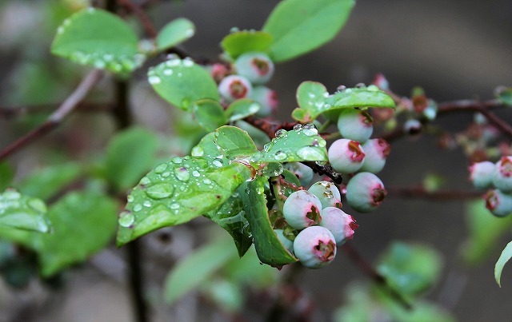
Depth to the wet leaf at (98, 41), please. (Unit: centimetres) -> Approximately 26.5 centimetres.
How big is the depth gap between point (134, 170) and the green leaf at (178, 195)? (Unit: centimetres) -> Approximately 17.0 centimetres.
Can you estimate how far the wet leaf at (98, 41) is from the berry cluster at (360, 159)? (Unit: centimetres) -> Approximately 10.6 centimetres.
